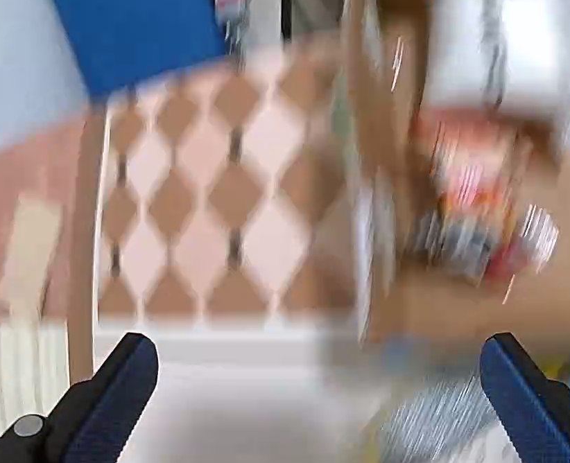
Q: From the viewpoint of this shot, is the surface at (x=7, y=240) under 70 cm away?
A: Yes.
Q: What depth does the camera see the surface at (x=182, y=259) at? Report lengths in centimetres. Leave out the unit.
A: 32.9
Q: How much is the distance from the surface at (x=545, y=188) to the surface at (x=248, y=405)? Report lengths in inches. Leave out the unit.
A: 10.0
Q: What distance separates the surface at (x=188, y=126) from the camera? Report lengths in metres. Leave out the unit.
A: 0.353
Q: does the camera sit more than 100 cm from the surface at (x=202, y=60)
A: No.
